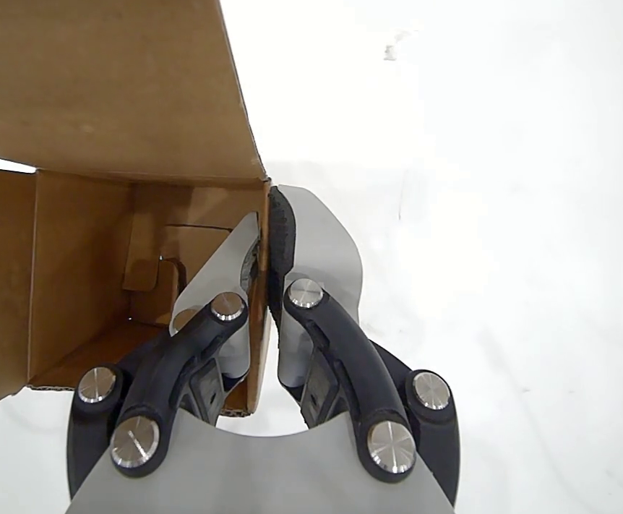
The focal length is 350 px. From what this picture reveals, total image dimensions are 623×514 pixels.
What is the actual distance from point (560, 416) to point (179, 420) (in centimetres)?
23.7

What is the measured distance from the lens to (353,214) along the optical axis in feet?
0.681

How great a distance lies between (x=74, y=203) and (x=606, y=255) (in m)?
0.288

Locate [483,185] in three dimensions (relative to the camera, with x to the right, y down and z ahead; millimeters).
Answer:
(99, -41, 204)

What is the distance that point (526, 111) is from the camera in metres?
0.198

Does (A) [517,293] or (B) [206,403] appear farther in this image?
(A) [517,293]

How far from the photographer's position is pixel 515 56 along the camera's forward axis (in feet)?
0.637

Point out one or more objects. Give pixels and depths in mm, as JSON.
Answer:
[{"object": "carton", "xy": [73, 268], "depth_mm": 155}]

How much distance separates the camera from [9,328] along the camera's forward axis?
131 mm

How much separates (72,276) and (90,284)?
0.041ft

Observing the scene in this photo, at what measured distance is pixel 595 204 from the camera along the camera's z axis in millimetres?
204

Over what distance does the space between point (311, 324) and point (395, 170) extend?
14.6 cm

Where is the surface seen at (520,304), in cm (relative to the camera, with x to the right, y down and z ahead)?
(11.9, 2.8, 21.2)

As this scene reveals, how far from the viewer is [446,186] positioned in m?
0.205

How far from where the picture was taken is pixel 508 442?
0.221 metres

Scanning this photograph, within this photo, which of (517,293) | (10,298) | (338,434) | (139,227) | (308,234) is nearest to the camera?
(338,434)

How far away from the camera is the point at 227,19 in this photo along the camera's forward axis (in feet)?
0.635

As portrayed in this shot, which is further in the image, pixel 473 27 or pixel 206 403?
pixel 473 27
